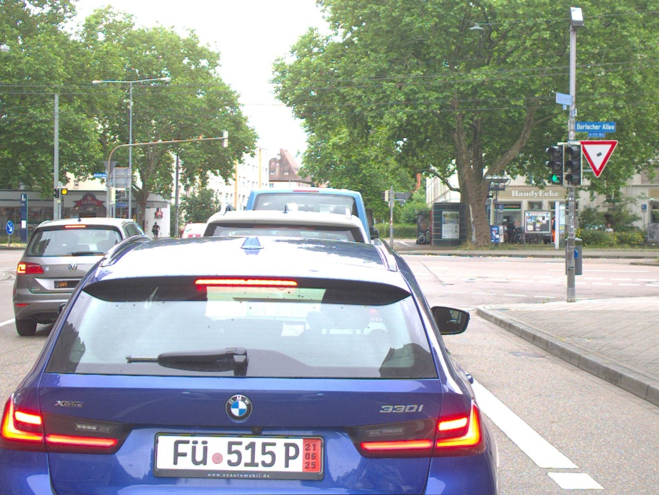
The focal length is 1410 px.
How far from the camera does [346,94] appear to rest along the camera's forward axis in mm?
72089

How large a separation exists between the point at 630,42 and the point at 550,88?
1185 cm

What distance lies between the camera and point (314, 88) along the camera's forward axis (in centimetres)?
7172

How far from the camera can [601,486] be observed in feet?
27.3

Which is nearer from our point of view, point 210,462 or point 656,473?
point 210,462

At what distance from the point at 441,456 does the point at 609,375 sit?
1047 cm

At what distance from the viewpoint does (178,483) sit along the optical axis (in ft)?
14.5

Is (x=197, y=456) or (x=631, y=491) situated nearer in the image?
(x=197, y=456)

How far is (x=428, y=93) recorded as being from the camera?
2699 inches

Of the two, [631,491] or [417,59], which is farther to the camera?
[417,59]

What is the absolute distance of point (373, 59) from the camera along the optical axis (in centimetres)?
6859

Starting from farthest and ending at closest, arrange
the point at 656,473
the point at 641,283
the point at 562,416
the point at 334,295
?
the point at 641,283, the point at 562,416, the point at 656,473, the point at 334,295

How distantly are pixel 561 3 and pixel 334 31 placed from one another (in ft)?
46.0

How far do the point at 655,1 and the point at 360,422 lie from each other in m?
68.4

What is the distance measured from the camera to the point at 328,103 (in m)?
72.0

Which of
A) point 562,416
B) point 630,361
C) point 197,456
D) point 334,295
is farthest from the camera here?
point 630,361

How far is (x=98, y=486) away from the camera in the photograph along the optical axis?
14.3 feet

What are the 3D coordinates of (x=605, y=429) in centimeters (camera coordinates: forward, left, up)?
(1076, -210, -138)

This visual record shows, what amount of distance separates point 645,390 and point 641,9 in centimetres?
5741

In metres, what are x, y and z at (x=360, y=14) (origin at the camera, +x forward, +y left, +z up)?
(69.83, -1.52, 11.45)

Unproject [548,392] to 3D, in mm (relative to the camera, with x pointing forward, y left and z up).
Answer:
(13212, -2047, -1345)

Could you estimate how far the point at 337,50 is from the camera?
246 ft

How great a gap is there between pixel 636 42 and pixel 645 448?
60206mm
